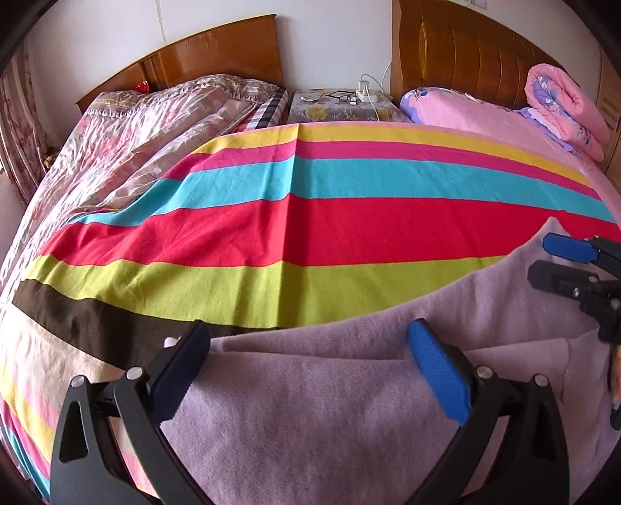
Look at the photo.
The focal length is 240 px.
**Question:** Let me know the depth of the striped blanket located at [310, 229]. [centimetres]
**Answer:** Roughly 17.8 cm.

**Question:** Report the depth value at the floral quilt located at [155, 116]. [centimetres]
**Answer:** Roughly 80.4 cm.

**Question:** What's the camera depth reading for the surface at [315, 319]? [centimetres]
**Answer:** Roughly 13.5 cm.

